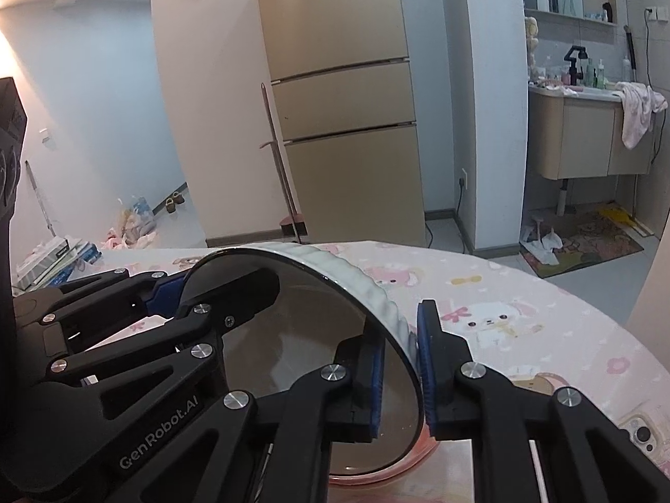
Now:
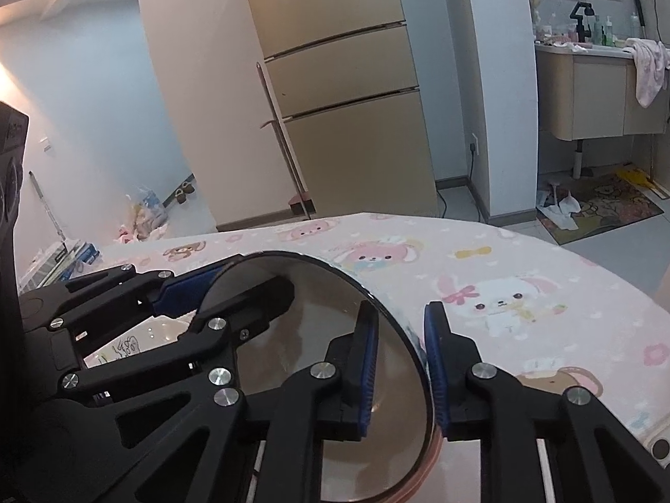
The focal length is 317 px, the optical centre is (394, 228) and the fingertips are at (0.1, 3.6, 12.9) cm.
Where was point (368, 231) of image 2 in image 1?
[375, 257]
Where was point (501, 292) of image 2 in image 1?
[489, 313]
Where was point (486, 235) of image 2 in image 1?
[477, 266]
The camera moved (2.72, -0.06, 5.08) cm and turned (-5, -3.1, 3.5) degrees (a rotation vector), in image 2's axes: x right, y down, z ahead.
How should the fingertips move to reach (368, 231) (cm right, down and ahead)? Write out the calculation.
In image 1: (375, 257)
Lens distortion: small
Corrected for the turn = (375, 257) rotated by (5, 3.1, -3.5) degrees = (393, 230)
Parallax in x = 393 − 368 = 25 px
Pixels from centre = 393 − 394 = -1 px
Depth = (focal length × move right − pixels from centre × move ahead) / parallax = (317 × 2.72 − (-1) × 5.08) / 25 = (862.24 − (-5.08)) / 25 = 867.32 / 25 = 34.7 cm
Right of the camera = (x − centre x) × depth / focal length = (368 − 394) × 34.7 / 317 = -2.8 cm
Down from the camera = (y − centre y) × depth / focal length = (231 − 228) × 34.7 / 317 = 0.3 cm
Offset = (right, down, depth) − fingertips = (-2.8, 0.3, 34.7) − (0.1, 3.6, 12.9) = (-2.9, -3.3, 21.8) cm
If I closed now, would that point be between the fingertips? no
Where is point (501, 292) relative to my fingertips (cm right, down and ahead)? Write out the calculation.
In image 1: (489, 313)
Lens distortion: too large to triangulate
Depth ≈ 24.4 cm
Right of the camera ≈ 8.7 cm
Down from the camera ≈ 5.2 cm
Offset = (right, down, depth) − fingertips = (8.7, 5.2, 24.4) − (0.1, 3.6, 12.9) = (8.6, 1.6, 11.5) cm
If I closed now, would that point be between the fingertips? no
